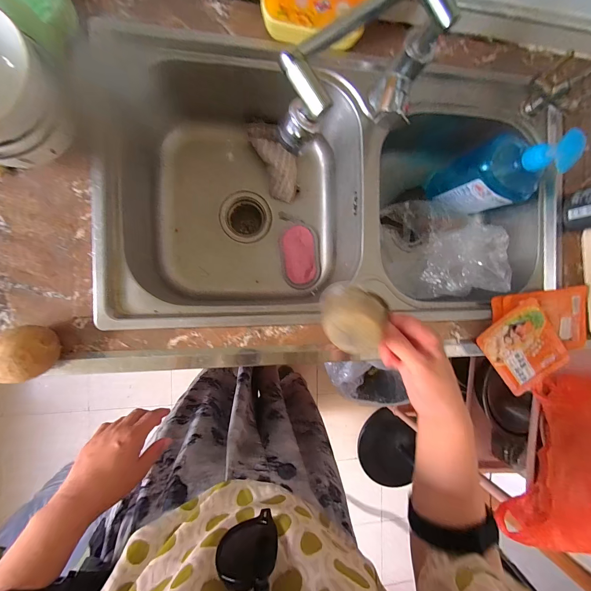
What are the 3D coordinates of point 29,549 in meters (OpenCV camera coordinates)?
(-0.239, 0.228, 0.258)

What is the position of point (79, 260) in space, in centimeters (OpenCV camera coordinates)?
(-29.8, -4.8, 39.7)

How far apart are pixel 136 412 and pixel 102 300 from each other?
16.1 cm

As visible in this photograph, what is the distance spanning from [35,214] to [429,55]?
0.561m

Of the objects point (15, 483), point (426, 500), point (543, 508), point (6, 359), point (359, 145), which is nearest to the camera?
point (426, 500)

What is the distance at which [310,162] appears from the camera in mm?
611

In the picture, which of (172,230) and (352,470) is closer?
(172,230)

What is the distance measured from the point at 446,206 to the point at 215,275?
0.507 meters

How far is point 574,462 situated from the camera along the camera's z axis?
59.6 centimetres

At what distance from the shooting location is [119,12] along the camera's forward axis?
1.352 feet

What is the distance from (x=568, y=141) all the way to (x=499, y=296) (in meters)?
0.244

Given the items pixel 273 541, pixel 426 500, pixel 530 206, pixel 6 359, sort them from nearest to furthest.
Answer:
pixel 273 541 < pixel 426 500 < pixel 6 359 < pixel 530 206

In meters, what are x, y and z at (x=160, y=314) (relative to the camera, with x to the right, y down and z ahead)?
(-0.202, 0.029, 0.429)

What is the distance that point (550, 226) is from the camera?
1.757 ft

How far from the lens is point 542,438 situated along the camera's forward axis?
2.060 ft

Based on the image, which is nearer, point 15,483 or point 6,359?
point 6,359

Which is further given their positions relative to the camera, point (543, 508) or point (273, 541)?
point (543, 508)

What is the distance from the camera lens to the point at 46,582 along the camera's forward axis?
0.836 ft

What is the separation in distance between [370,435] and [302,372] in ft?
1.388

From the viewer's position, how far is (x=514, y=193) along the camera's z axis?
48.7cm

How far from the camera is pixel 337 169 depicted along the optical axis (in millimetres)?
594

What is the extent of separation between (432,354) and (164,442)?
1.206 ft

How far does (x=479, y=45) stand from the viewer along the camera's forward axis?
0.504m
